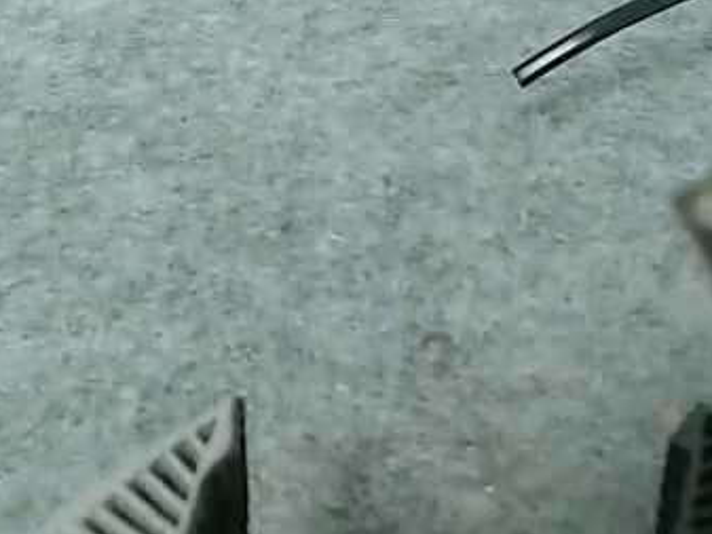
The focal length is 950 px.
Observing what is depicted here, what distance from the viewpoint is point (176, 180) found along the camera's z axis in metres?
0.25

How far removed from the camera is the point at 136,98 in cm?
27.4

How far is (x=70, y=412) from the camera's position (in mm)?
204

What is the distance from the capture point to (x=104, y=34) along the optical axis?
0.29 metres

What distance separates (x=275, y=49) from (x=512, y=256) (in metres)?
0.10

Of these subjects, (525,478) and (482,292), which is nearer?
(525,478)

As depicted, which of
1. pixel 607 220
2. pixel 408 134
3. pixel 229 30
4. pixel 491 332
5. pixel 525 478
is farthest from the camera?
pixel 229 30

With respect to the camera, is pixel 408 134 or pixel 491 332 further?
pixel 408 134

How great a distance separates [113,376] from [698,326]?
13.1 centimetres

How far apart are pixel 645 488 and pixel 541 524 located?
0.02 m

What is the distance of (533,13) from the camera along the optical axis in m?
0.29

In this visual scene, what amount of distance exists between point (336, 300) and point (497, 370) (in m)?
0.04

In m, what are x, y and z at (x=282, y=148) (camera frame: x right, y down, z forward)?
(-0.020, -0.032, 0.258)

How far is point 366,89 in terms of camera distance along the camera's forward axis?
10.77 inches

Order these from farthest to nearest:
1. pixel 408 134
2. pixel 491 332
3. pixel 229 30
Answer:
pixel 229 30 > pixel 408 134 > pixel 491 332

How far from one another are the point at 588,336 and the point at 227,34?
149 mm

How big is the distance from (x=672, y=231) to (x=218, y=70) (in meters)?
0.14

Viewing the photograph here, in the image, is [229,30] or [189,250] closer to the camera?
[189,250]

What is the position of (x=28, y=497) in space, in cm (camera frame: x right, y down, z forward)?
(-6.6, 4.6, 19.1)

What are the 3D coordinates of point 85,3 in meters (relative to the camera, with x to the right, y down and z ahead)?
(-0.087, -0.085, 0.306)

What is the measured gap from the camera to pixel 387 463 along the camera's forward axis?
19.4 cm

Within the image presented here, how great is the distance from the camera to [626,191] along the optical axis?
0.796 feet

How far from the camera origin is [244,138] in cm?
26.1
